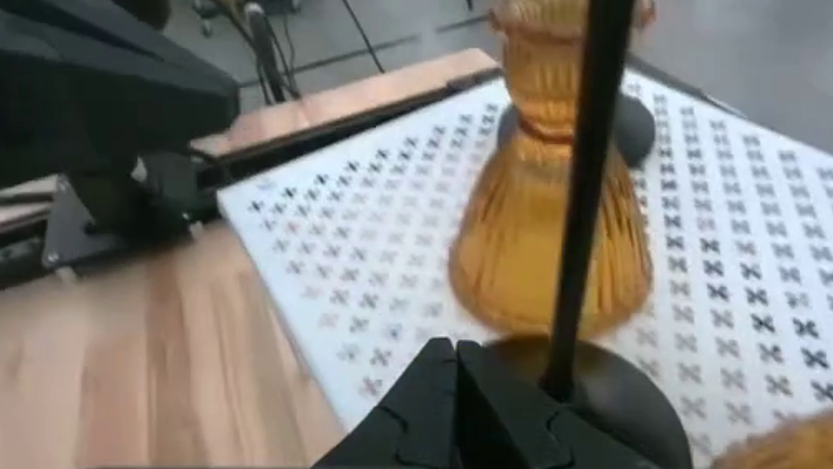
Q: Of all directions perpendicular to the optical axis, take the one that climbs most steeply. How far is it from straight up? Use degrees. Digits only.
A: 42
